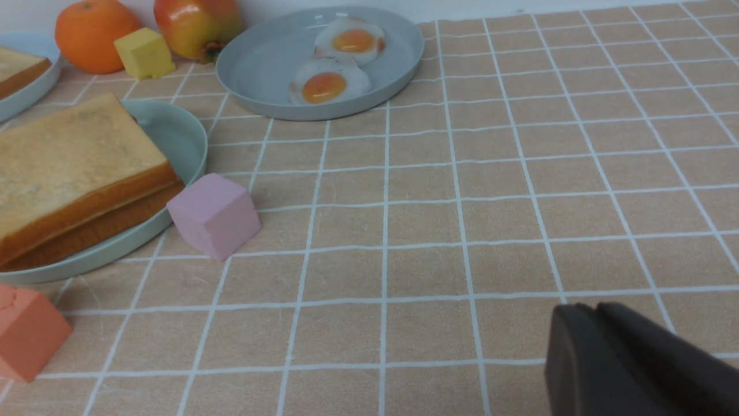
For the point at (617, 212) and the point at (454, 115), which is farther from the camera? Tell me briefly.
Probably the point at (454, 115).
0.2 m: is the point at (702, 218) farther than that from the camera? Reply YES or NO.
YES.
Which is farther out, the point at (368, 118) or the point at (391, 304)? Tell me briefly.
Farther: the point at (368, 118)
